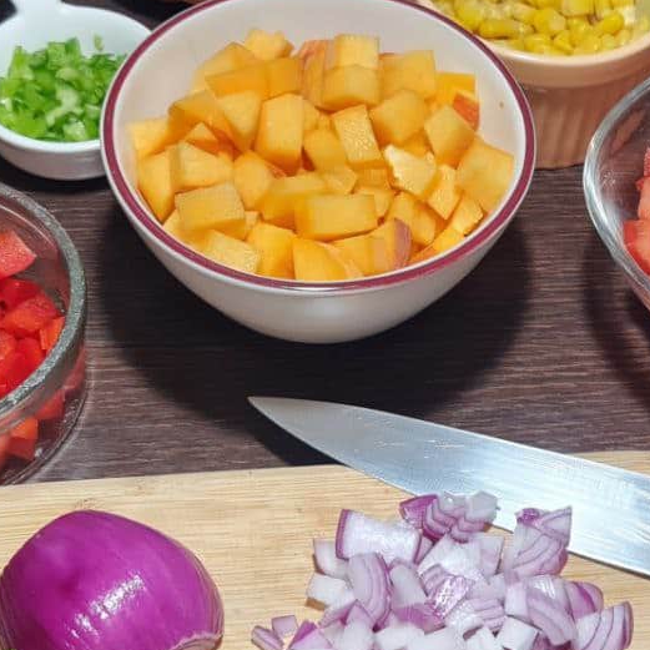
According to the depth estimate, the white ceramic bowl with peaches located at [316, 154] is 67cm from the camera.
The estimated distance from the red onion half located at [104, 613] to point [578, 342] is 20cm.
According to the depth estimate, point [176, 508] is 65cm from the camera.
